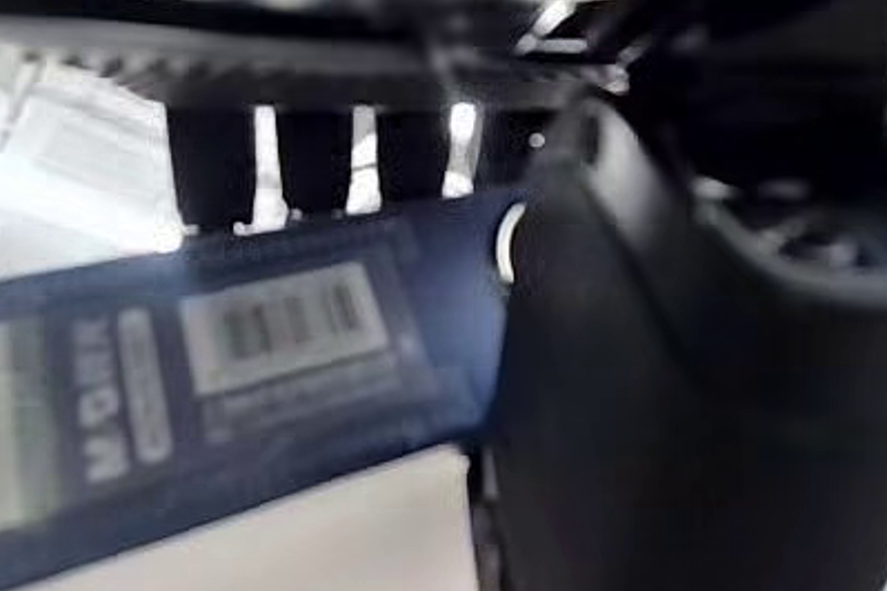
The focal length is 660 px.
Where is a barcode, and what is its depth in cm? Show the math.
Pixel: (258, 332)
Edge pixels: (189, 349), (374, 303)
Size in pixels = √((374 − 189)² + (349 − 303)²) = 191 px
True size ≈ 2.3 cm
Distance from the camera = focal length × true size ÷ size in pixels = 660 × 2.3 ÷ 191 = 7.9 cm
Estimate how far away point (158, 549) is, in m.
0.071
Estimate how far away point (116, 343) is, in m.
0.079
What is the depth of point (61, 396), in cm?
7.5
